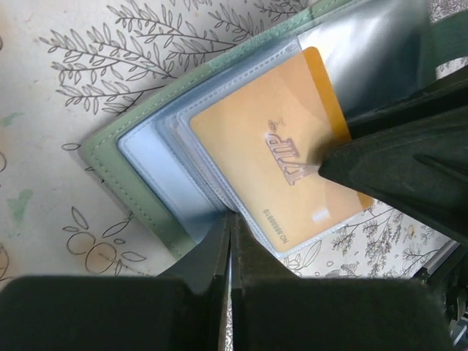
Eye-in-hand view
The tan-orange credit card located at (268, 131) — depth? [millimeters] Roughly 125 millimeters
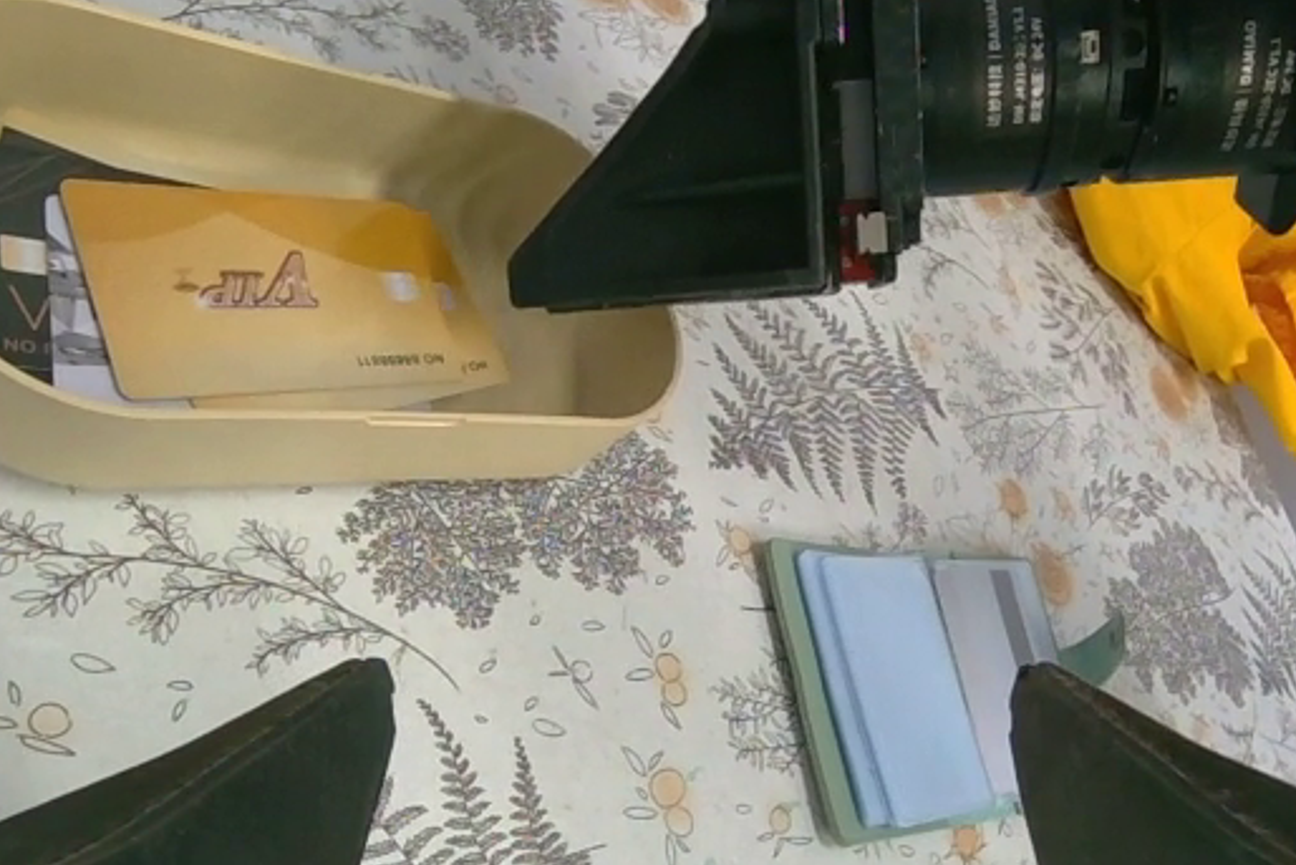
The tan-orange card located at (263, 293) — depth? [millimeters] Roughly 256 millimeters
